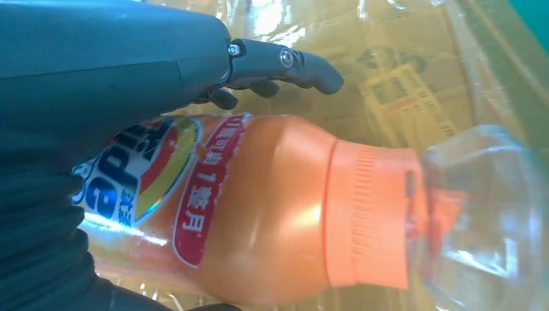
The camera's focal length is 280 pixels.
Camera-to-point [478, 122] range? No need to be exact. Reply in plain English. About 0.14 meters from the camera.
